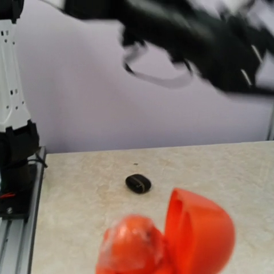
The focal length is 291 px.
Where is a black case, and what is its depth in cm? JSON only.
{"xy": [138, 183], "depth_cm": 60.0}
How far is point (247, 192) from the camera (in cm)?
60.4
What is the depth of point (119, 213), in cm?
53.7
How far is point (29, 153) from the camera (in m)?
0.547
